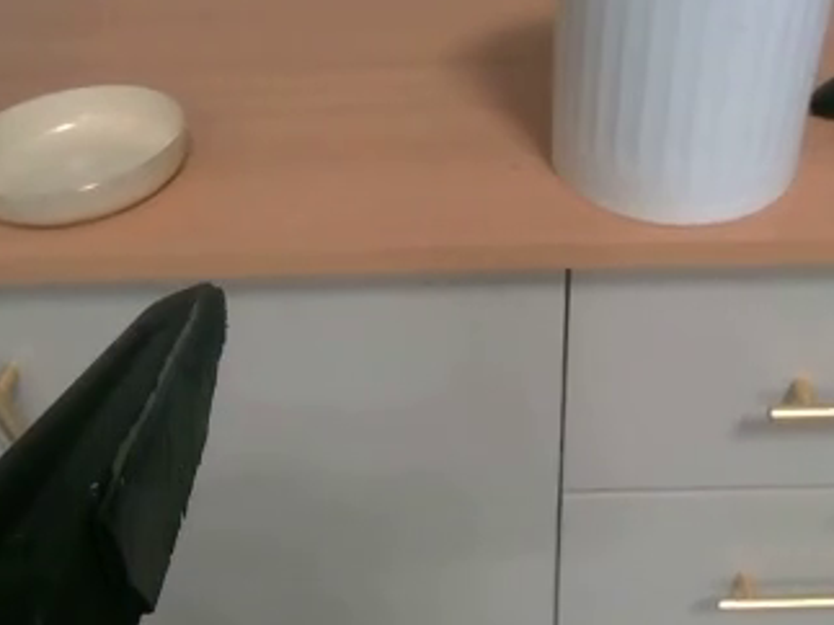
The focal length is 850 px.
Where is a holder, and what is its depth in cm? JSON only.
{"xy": [701, 24], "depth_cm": 35.4}
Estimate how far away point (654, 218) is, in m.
0.414
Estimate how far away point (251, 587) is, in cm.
63.9
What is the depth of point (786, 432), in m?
0.523
